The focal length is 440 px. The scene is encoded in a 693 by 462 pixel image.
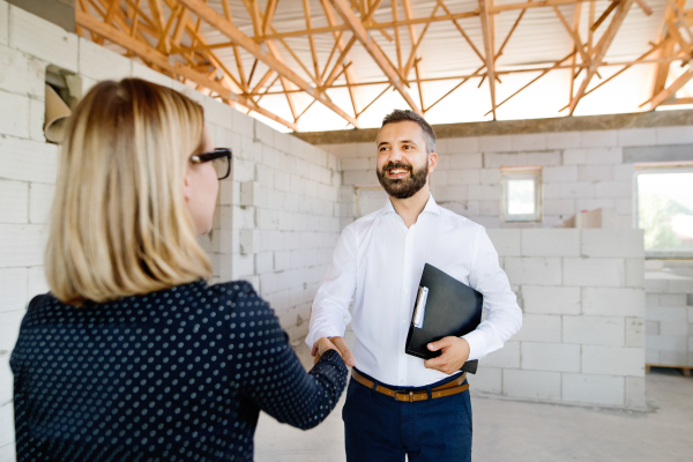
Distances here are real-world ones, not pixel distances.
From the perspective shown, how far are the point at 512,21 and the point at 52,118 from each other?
5859 mm

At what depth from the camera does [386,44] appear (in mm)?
6922

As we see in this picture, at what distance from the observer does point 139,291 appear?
0.64 metres

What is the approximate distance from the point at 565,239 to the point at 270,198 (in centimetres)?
324

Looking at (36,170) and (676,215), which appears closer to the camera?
(36,170)

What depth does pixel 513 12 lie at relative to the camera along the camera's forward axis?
6055 mm

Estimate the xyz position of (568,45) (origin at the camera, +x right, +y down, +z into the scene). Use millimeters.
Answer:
(3248, -2708, 6492)

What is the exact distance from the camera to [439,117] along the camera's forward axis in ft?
25.7

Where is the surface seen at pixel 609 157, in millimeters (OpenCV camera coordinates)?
(4072, -1137, 6887)

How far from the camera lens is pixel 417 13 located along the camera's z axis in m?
6.34

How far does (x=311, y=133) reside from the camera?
322 inches

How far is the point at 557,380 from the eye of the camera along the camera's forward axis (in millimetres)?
3717

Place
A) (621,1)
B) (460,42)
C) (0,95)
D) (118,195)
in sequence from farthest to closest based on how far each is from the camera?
(460,42) > (621,1) > (0,95) > (118,195)

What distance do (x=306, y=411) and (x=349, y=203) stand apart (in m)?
7.15

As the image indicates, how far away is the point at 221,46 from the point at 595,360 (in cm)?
539

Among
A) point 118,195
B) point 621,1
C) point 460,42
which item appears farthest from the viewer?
point 460,42

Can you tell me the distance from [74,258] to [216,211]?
4098mm

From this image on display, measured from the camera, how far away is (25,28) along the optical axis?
2.58 m

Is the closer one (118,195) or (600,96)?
(118,195)

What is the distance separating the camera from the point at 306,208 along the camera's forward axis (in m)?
6.47

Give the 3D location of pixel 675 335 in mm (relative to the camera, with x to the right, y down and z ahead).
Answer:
(3357, 1068, 4539)

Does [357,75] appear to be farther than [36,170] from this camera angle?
Yes

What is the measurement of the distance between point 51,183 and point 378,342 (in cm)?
233
